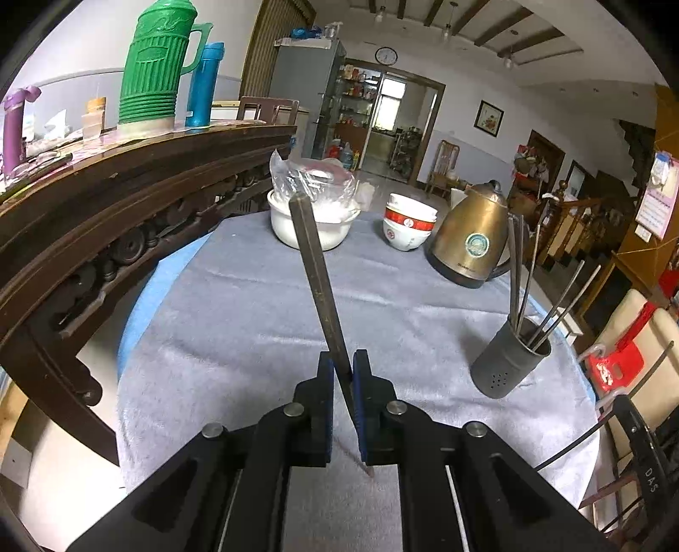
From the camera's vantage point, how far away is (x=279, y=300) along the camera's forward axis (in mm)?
370

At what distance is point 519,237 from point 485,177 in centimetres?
482.8

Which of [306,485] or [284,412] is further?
[306,485]

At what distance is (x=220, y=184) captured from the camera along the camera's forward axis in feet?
1.651

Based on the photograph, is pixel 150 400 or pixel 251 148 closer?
pixel 150 400

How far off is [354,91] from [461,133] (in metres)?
2.014

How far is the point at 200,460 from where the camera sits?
53 millimetres

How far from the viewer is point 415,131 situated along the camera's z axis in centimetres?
402.0

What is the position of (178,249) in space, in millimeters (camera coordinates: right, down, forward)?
(-301, -80, 420)

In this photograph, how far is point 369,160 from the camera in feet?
14.882

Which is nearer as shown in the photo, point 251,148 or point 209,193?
point 209,193

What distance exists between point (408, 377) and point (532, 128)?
5517 millimetres

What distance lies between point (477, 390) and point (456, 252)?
299mm

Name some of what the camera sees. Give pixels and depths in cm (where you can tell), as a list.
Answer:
- plastic bag (319,212)
- green thermos (153,64)
- brass kettle (475,238): 47.1 cm
- grey utensil cup (507,363): 26.9 cm
- dark chopstick (316,263)
- carved wooden sideboard (106,204)

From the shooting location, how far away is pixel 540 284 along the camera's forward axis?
7.477 ft

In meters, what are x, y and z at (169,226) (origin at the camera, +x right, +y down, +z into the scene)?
(-0.306, -0.116, 0.387)

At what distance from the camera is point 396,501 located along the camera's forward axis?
184 millimetres

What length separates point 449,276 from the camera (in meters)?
0.531
